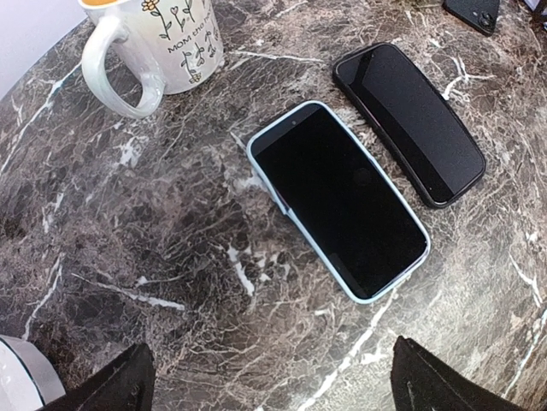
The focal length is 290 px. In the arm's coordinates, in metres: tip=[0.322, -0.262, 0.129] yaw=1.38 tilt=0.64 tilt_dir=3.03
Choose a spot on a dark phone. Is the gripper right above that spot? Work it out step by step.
Dark phone: pixel (477, 13)
Where the gripper would land: (282, 314)
Offset right in the picture ~ 0.254 m
Offset up in the picture ~ 0.310 m
Picture right, in the arm's axes = (cos(yaw), sin(yaw)) = (cos(1.38), sin(1.38)) = (0.190, 0.982)
Picture up, in the arm's axes = (-sin(yaw), cos(yaw)) = (-0.982, 0.190)
Move = offset right * picture right + offset up * picture up = 0.254 * (0.190, 0.982) + 0.310 * (-0.982, 0.190) = (-0.256, 0.308) m
Goal = tip + move = (0.322, -0.262) + (-0.256, 0.308) = (0.066, 0.046) m
Length of the move = sqrt((-0.256)**2 + 0.308**2) = 0.400 m
Lined up (within 0.02 m)? 0.400 >= 0.02, so no
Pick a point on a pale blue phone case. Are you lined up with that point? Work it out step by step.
Pale blue phone case: pixel (287, 211)
Where the gripper would land: (282, 314)
Offset right in the picture ~ 0.005 m
Offset up in the picture ~ 0.073 m
Picture right, in the arm's axes = (cos(yaw), sin(yaw)) = (cos(1.38), sin(1.38)) = (0.190, 0.982)
Picture up, in the arm's axes = (-sin(yaw), cos(yaw)) = (-0.982, 0.190)
Move = offset right * picture right + offset up * picture up = 0.005 * (0.190, 0.982) + 0.073 * (-0.982, 0.190) = (-0.071, 0.019) m
Goal = tip + move = (0.322, -0.262) + (-0.071, 0.019) = (0.251, -0.243) m
Length of the move = sqrt((-0.071)**2 + 0.019**2) = 0.073 m
Lined up (within 0.02 m)? 0.073 >= 0.02, so no
